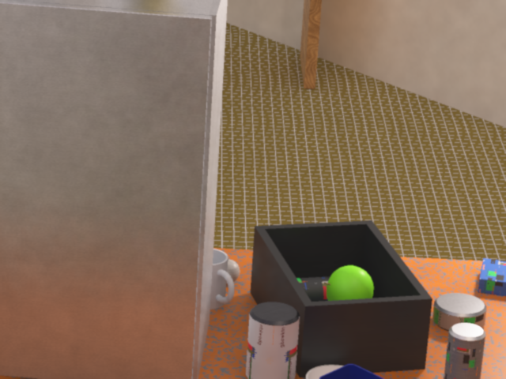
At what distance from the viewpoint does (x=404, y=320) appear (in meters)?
2.876

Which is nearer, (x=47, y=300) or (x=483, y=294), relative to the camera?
(x=47, y=300)

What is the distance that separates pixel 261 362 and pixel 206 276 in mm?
155

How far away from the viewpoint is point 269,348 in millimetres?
2805

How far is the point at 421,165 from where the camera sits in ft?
18.135

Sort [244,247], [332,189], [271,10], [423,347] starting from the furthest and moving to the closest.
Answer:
[271,10] → [332,189] → [244,247] → [423,347]

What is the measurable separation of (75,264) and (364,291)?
0.463m

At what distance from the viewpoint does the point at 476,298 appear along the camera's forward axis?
3.086m

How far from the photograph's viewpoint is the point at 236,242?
194.46 inches

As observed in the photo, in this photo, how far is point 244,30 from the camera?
261.05 inches

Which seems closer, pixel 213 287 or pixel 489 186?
pixel 213 287

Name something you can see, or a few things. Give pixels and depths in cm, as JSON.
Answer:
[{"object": "can", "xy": [272, 341], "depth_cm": 280.0}]

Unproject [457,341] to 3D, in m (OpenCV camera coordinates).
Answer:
(0.293, 0.218, 2.733)

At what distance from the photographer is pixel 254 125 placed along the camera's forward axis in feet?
18.884

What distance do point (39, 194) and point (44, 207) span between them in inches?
0.79

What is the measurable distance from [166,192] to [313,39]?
338.6 cm

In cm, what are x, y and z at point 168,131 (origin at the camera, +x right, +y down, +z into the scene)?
(-11.7, -8.1, 265.2)

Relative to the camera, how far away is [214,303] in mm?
3067
